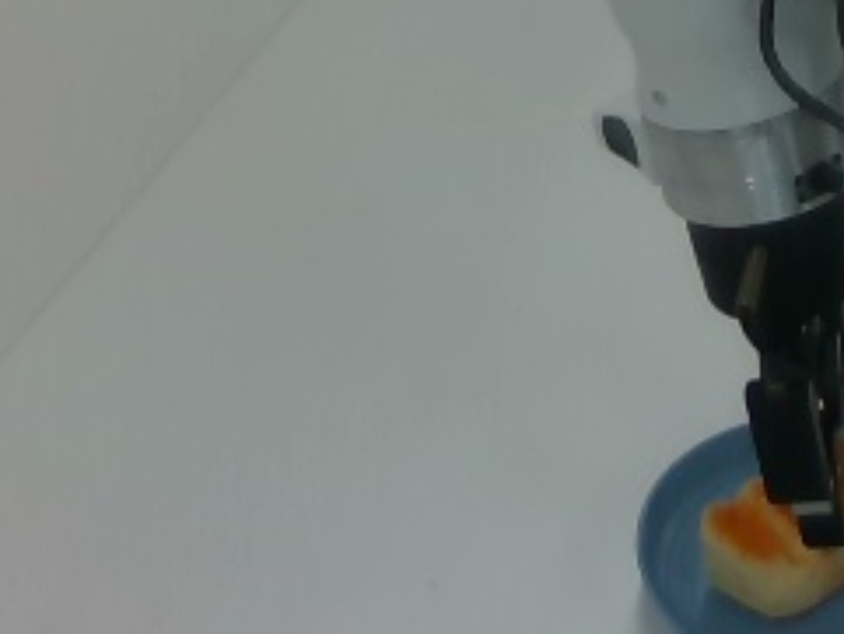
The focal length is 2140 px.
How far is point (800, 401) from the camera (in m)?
0.881
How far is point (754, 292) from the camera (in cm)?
89.4
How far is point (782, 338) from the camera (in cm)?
90.2
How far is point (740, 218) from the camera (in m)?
0.866
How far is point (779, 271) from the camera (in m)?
0.885
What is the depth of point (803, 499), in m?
0.903
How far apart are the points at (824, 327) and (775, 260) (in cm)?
6.6
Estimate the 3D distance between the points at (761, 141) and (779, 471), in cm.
15.3
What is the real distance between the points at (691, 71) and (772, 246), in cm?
8.9
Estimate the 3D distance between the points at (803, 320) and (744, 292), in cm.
2.8
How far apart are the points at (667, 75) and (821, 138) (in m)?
0.067
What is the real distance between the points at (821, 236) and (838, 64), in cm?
7.2
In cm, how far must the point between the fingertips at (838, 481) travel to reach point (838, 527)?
5.2
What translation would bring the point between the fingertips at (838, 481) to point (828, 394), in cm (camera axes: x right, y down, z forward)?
-1.8, -4.4, -6.7
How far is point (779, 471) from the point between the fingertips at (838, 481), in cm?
8.6
